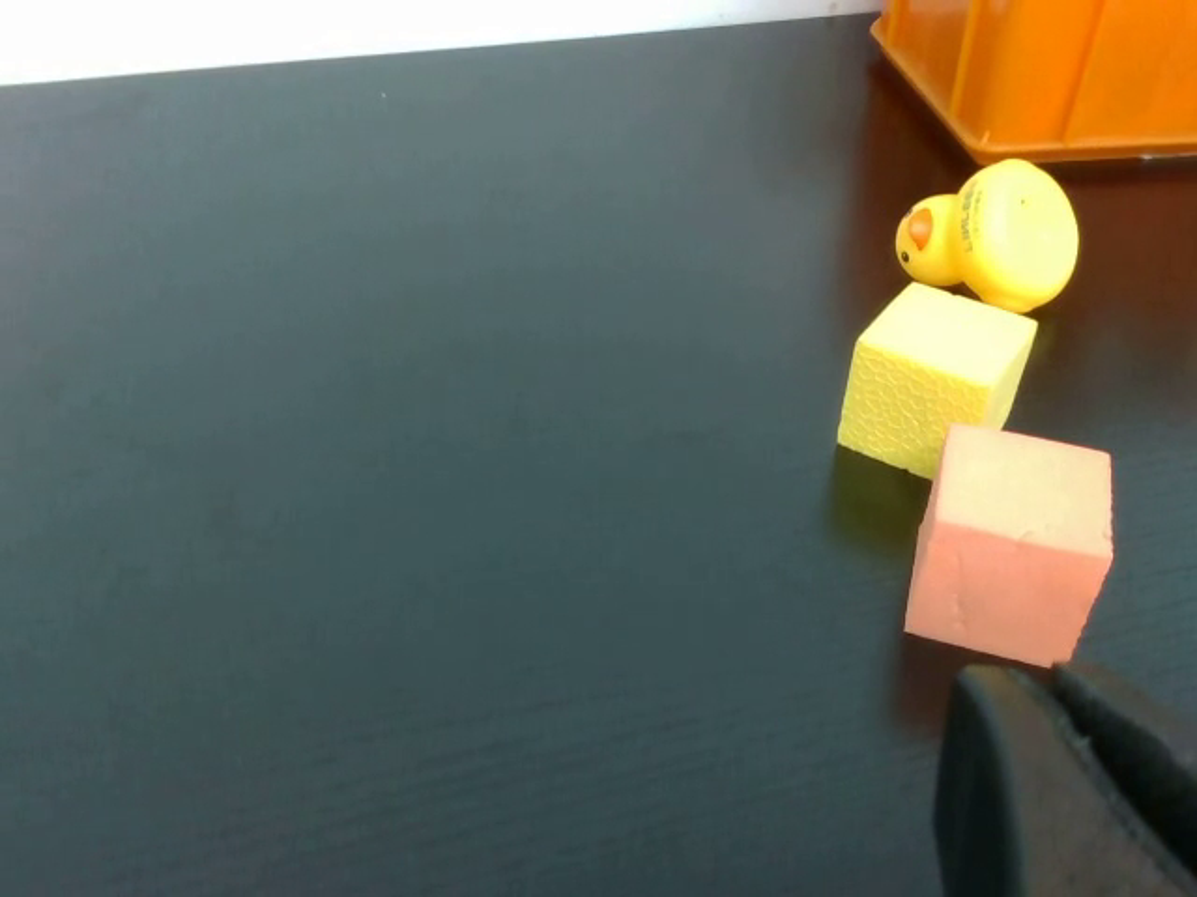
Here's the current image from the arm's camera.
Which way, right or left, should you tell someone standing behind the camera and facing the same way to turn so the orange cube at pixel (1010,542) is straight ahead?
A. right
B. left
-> A
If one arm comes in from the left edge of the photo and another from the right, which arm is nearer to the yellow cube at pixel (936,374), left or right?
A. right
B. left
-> A
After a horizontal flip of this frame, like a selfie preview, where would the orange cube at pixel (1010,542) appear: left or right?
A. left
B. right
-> A
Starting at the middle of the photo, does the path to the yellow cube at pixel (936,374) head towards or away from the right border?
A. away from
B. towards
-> B
